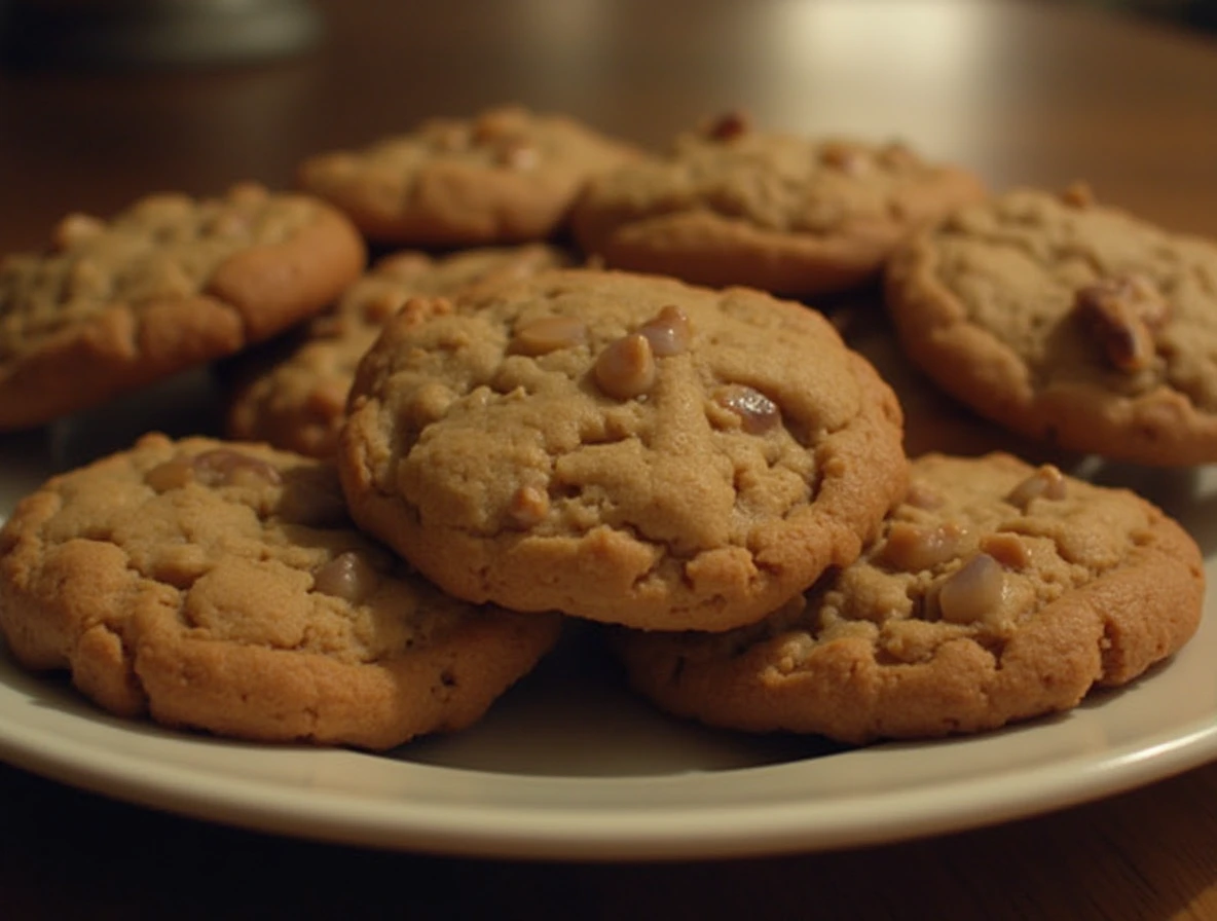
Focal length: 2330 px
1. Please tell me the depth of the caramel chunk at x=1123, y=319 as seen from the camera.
34.7 centimetres
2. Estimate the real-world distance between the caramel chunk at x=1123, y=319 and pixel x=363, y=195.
14.5 centimetres
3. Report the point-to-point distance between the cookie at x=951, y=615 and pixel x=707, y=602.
3.1 centimetres
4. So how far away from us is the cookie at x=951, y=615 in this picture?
29.5 centimetres
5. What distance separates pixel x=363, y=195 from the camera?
42.2 centimetres
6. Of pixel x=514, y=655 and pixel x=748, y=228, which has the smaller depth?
pixel x=514, y=655
